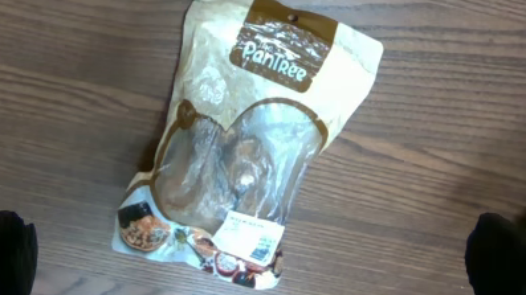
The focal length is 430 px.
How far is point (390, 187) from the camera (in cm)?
37.0
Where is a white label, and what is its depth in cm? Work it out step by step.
Pixel: (248, 237)
Opposite edges: (220, 228), (276, 247)
Apparent size = √((276 − 220)² + (247 − 228)²) = 59 px
True size ≈ 4.7 cm
Depth = focal length × true size ÷ apparent size = 430 × 4.7 ÷ 59 = 34.3 cm
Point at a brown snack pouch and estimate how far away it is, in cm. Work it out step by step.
Pixel: (277, 65)
Opposite edges: (203, 269), (293, 9)
Apparent size = √((293 − 203)² + (269 − 9)²) = 275 px
True size ≈ 21.6 cm
Depth = focal length × true size ÷ apparent size = 430 × 21.6 ÷ 275 = 33.8 cm
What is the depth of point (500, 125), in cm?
37.3
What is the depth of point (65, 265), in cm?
35.6
